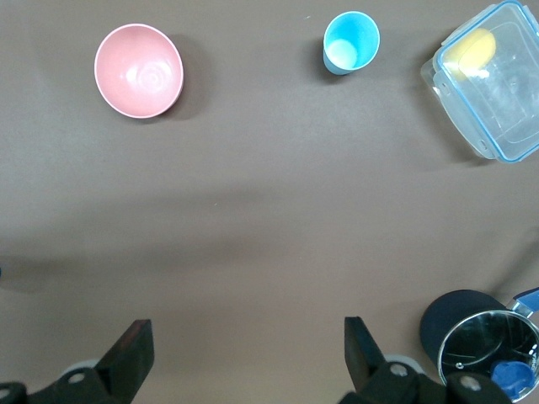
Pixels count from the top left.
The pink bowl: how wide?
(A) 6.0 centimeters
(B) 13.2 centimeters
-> B
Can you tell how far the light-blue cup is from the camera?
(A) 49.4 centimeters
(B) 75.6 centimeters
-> A
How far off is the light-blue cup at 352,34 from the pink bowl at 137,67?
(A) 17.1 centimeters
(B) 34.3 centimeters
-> B
